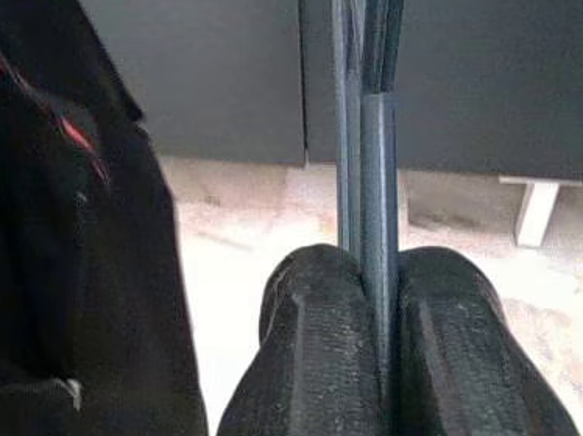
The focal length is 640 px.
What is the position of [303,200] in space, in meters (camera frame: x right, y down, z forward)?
(0.022, -0.030, 1.092)

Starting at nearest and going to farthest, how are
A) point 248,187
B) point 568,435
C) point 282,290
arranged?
point 568,435
point 282,290
point 248,187

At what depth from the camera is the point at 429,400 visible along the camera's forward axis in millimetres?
62

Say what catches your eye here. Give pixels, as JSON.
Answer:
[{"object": "dark hanger", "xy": [362, 94]}]

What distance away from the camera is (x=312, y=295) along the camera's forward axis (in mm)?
75

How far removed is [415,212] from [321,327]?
1014 mm

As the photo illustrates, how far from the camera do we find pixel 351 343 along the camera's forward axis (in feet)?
0.222

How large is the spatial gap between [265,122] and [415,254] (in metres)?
0.762

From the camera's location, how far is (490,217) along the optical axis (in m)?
1.049

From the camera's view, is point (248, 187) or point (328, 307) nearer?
point (328, 307)

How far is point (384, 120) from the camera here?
9.1 centimetres

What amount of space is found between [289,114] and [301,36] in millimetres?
114

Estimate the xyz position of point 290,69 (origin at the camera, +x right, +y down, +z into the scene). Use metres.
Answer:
(0.000, -0.179, 0.770)

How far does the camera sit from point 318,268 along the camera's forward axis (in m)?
0.081

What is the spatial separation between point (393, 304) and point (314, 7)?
2.203 feet

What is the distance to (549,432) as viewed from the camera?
0.188 ft

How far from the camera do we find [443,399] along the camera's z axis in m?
0.061

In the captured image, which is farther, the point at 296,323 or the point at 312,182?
the point at 312,182
